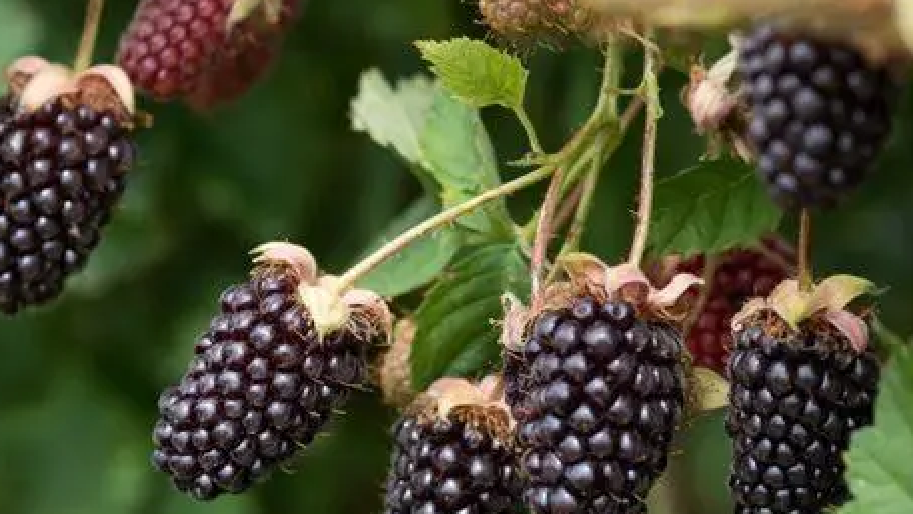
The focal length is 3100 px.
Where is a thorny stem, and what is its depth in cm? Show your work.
Location: (647, 153)
Endpoints: (637, 263), (653, 47)
Size in pixels = √((653 − 637)² + (263 − 47)²) = 217 px
Real size ≈ 2.5 cm
Distance from the camera = focal length × real size / size in pixels = 3100 × 2.5 / 217 = 35.7 cm
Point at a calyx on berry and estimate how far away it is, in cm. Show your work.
Location: (329, 295)
Endpoints: (259, 247), (389, 339)
Size in pixels = √((389 − 259)² + (339 − 247)²) = 159 px
Real size ≈ 1.9 cm
Distance from the camera = focal length × real size / size in pixels = 3100 × 1.9 / 159 = 37.0 cm
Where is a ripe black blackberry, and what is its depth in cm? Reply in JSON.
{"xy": [597, 405], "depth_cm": 34.1}
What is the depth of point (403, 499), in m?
0.365
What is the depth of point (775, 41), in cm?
30.7
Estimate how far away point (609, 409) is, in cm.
34.1
